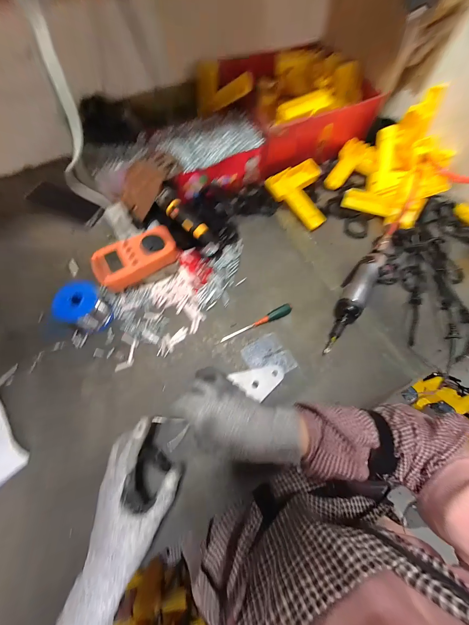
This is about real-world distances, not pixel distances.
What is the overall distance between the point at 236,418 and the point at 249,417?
1.6cm

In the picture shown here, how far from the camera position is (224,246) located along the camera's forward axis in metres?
0.455

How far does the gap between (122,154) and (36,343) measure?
0.387 metres

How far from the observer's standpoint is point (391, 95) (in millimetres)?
522

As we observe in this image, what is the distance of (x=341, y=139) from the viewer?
1.758 feet

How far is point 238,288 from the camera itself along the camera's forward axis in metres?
0.429

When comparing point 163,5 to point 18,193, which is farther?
point 163,5

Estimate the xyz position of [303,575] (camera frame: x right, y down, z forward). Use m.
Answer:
(0.064, 0.244, 0.213)

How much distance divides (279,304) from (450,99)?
529 millimetres

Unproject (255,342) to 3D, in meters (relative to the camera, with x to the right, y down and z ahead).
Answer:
(0.036, 0.051, 0.391)

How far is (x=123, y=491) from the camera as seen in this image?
249 millimetres

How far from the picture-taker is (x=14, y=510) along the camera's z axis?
300 millimetres

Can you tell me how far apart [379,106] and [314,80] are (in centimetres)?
15.8

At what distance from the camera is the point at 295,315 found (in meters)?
0.409

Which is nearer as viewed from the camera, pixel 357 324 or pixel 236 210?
pixel 357 324

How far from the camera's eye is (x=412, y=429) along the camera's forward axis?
0.282 metres

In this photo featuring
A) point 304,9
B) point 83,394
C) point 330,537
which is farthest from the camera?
point 304,9

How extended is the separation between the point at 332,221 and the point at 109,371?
1.709 ft

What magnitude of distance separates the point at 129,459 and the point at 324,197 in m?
0.600

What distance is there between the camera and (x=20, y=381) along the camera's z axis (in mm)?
349

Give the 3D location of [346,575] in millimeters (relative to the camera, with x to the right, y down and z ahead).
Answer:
(96, 225, 196)

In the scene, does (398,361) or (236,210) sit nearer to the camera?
(398,361)

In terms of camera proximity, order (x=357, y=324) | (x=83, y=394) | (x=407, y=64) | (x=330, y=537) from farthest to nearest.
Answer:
(x=407, y=64) → (x=357, y=324) → (x=83, y=394) → (x=330, y=537)
